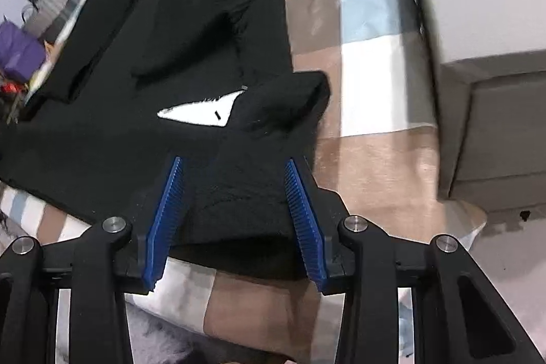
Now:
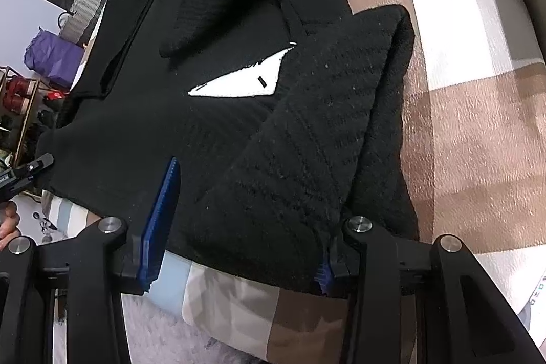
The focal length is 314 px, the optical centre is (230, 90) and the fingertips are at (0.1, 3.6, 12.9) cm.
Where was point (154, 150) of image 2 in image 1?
[120, 154]
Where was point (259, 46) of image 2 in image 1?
[217, 85]
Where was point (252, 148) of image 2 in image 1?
[214, 166]
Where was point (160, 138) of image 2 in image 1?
[127, 145]
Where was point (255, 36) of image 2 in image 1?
[215, 76]
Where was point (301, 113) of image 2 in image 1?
[248, 144]
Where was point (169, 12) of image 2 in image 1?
[141, 36]
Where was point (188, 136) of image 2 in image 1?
[151, 150]
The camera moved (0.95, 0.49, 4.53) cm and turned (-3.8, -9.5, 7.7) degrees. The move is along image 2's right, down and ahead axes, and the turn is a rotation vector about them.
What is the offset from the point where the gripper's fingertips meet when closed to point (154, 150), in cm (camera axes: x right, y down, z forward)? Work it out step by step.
In image 1: (120, 154)
Lens distortion: too large to triangulate
Depth ~ 21.8 cm
Right of the camera ~ -5.5 cm
Down from the camera ~ 4.3 cm
From the fingertips = (right, down, depth) - fingertips = (-5.5, 4.3, 21.8) - (0.1, 3.6, 12.9) = (-5.6, 0.7, 8.9) cm
If I closed now, would that point be between the fingertips? no
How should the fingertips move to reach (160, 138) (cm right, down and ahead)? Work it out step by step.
In image 1: (127, 145)
Lens distortion: too large to triangulate
Depth ~ 21.5 cm
Right of the camera ~ -4.9 cm
Down from the camera ~ 3.4 cm
From the fingertips = (right, down, depth) - fingertips = (-4.9, 3.4, 21.5) - (0.1, 3.6, 12.9) = (-5.0, -0.2, 8.6) cm
If I closed now, would that point be between the fingertips? no
